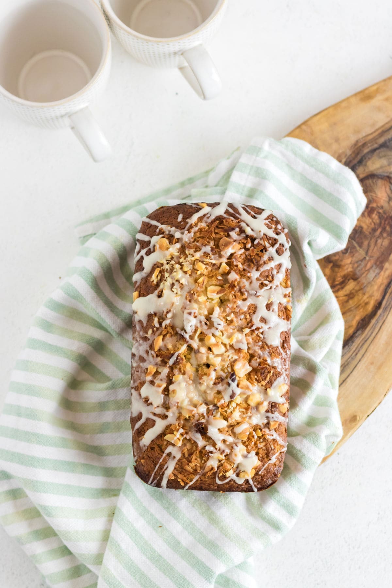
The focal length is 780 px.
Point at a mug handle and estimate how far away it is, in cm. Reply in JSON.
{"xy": [90, 135], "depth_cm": 58.1}
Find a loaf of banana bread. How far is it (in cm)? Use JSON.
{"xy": [211, 347], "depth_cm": 53.2}
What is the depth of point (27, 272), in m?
0.65
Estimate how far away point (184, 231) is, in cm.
54.7
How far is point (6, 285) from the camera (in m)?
0.65
